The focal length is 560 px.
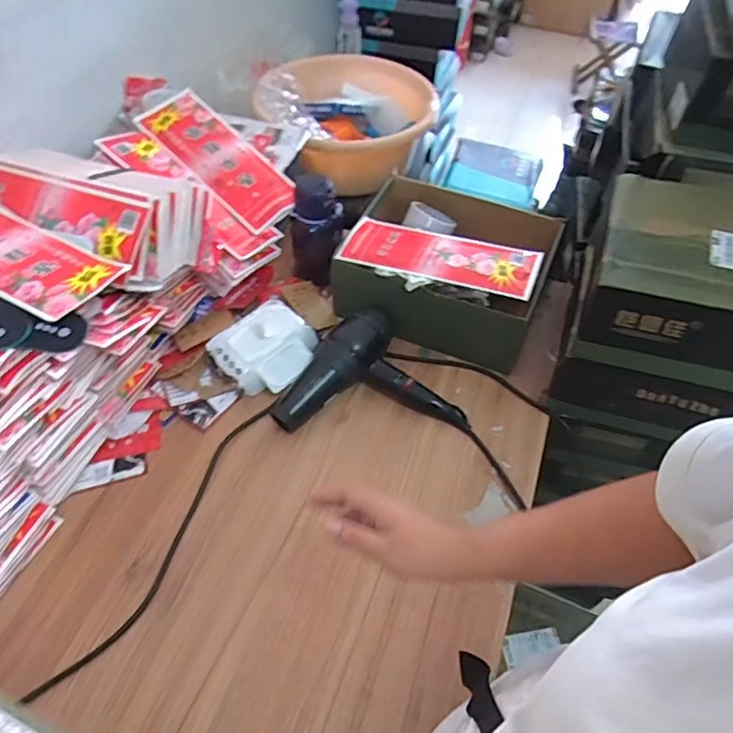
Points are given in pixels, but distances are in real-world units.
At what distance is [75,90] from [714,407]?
3.815 ft

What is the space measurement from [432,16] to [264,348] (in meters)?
1.482

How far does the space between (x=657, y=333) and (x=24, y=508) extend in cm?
81.6

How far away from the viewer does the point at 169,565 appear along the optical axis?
714 mm

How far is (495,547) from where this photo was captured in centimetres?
45.5

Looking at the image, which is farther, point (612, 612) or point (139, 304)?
point (139, 304)

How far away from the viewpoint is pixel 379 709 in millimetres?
606

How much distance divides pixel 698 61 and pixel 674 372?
47.1cm

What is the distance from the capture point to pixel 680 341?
67.8 cm

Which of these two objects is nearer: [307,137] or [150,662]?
[150,662]

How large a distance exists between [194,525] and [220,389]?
222mm

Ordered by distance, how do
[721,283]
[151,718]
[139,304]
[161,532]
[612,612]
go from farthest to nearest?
[139,304] > [161,532] > [721,283] > [151,718] > [612,612]

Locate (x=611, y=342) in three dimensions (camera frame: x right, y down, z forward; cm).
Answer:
(31.3, -3.0, 71.3)

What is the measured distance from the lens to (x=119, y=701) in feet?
1.924

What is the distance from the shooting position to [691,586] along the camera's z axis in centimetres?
25.7

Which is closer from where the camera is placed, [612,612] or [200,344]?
[612,612]

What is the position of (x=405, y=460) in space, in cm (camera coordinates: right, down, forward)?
(5.9, 14.0, 83.2)

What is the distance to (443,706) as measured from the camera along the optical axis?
0.599 meters

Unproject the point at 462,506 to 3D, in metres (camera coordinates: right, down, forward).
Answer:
(0.135, 0.196, 0.776)

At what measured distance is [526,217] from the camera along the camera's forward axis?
0.952 metres

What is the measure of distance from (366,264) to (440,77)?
151.2 cm

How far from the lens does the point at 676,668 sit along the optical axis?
223mm

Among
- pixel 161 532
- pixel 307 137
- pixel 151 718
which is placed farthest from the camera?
pixel 307 137
